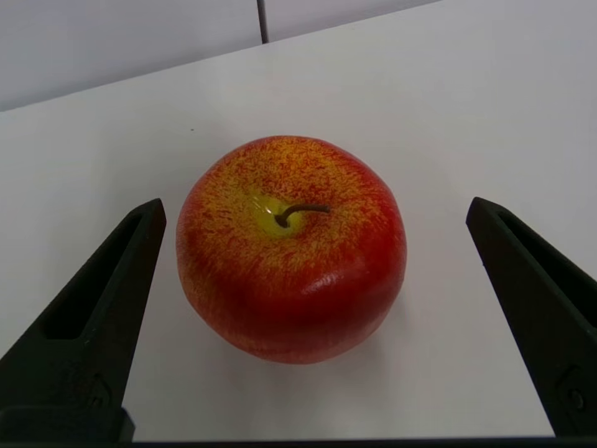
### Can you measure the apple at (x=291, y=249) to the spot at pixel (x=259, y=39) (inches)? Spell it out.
eight inches

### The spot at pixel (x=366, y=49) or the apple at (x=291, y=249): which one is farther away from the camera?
the spot at pixel (x=366, y=49)

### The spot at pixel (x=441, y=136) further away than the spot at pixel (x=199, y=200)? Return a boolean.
true

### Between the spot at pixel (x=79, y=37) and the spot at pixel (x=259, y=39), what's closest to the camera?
the spot at pixel (x=79, y=37)

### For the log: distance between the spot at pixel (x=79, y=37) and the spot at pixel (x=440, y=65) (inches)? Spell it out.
nine inches

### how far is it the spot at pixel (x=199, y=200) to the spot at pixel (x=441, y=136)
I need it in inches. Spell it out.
six inches

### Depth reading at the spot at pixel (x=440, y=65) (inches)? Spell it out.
ten inches

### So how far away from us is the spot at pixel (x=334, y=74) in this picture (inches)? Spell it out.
ten inches

